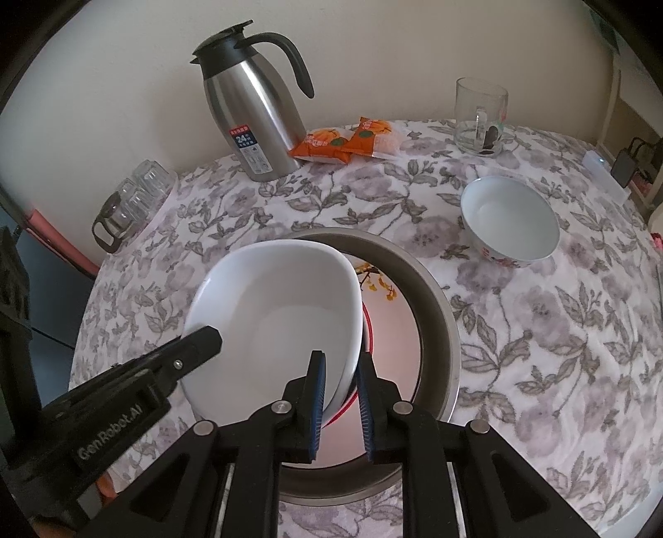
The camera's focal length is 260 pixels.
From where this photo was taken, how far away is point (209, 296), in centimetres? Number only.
15.0
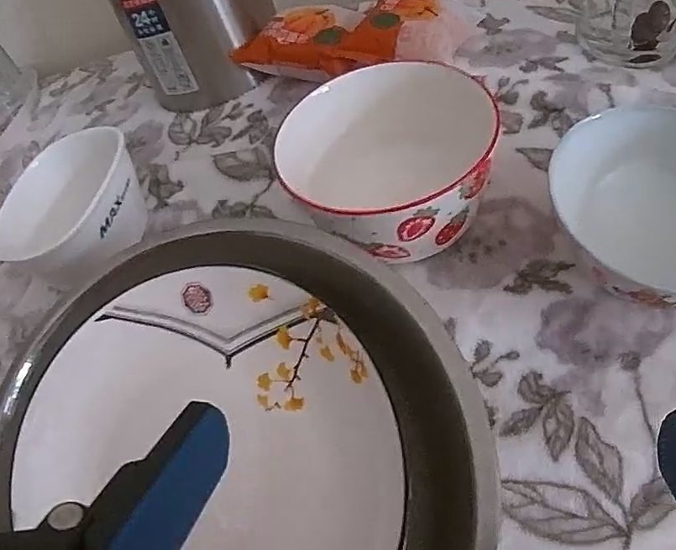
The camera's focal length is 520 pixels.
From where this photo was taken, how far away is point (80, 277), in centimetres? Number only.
29.9
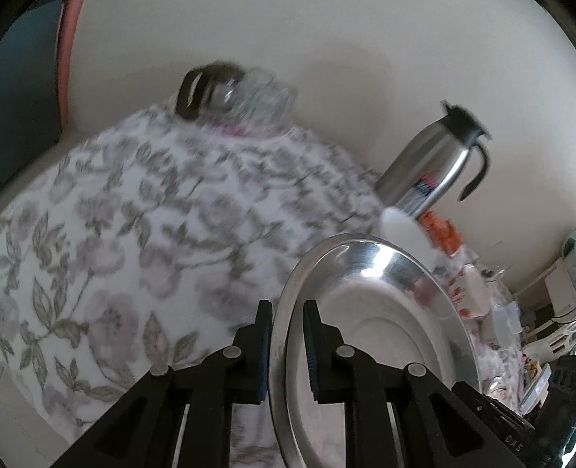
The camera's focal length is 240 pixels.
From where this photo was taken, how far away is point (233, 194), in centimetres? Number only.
31.7
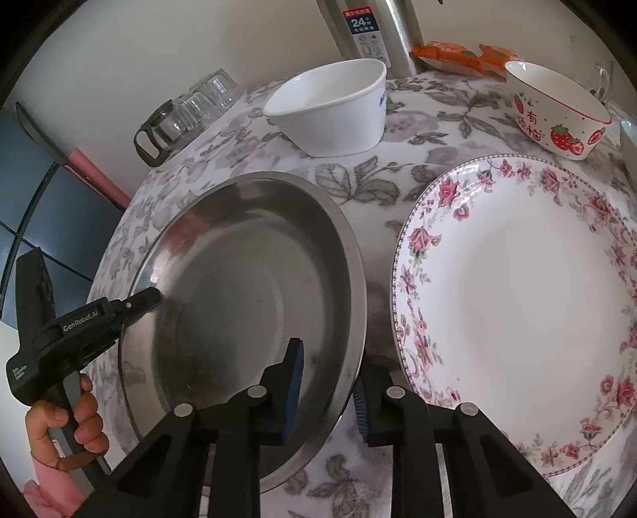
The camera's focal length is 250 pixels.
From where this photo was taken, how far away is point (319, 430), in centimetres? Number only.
8.1
